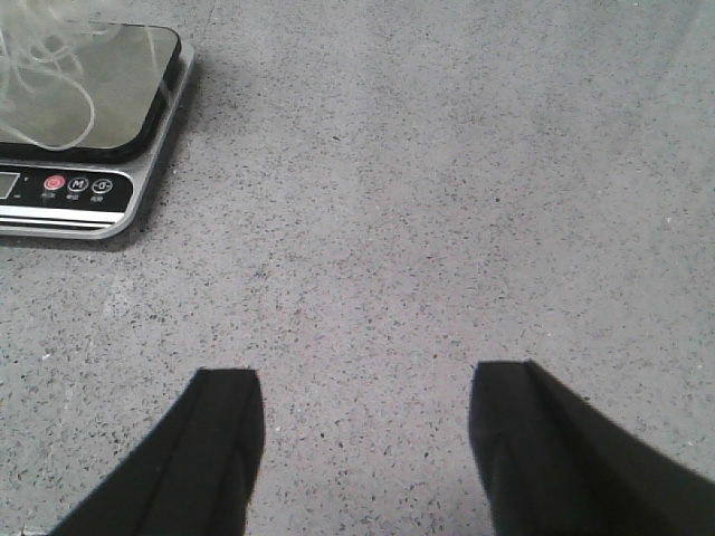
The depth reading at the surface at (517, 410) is 0.09 m.
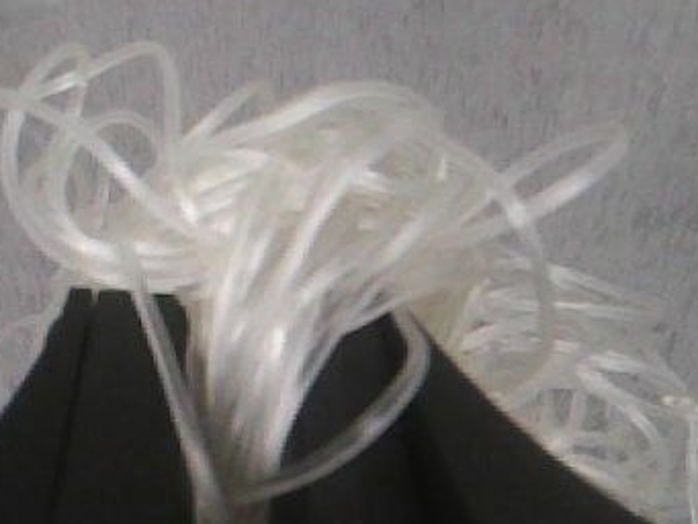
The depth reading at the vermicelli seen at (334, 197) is 0.11 m.
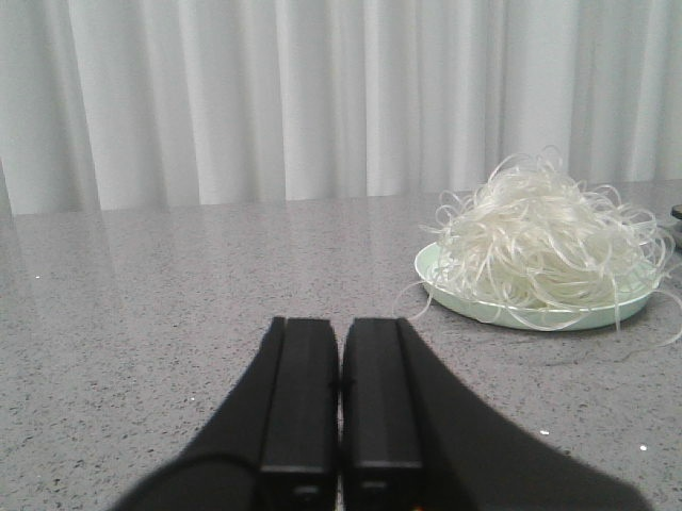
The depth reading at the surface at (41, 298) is 0.47 m.
